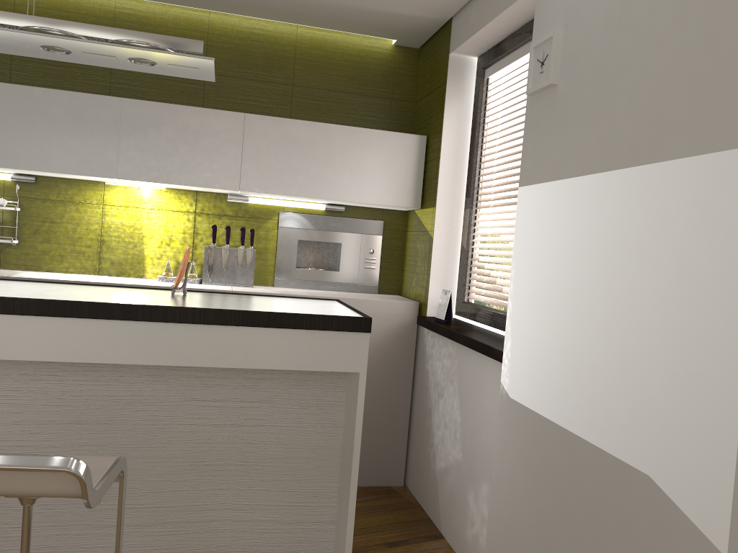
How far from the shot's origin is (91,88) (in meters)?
3.66

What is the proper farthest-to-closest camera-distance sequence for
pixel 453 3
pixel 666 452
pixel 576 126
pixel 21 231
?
pixel 21 231, pixel 453 3, pixel 576 126, pixel 666 452

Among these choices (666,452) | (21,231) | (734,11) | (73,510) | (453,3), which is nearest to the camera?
(734,11)

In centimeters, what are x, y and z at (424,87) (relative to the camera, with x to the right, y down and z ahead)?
(34, -117, 394)

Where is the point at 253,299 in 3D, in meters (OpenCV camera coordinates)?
(-0.47, 0.09, 2.57)

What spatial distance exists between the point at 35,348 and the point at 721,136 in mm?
1983

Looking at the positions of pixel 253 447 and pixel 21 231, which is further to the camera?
pixel 21 231

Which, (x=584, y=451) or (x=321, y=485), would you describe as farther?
(x=321, y=485)

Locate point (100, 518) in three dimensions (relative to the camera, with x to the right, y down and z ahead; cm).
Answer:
(-95, 86, 227)

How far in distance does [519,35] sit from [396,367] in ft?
6.17

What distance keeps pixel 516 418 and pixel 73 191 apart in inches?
111

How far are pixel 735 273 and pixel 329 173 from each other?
8.52 feet

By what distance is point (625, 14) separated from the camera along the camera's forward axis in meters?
1.77

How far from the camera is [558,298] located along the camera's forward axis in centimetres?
201

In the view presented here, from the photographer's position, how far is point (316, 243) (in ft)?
13.1

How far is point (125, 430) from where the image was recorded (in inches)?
89.5

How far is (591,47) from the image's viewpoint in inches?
75.9

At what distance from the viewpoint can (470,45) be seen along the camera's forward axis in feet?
11.0

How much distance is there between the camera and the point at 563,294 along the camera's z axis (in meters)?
1.99

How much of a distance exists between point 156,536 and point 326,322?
3.31 feet

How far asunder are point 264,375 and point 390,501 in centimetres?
151

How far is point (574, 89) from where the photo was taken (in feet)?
6.59
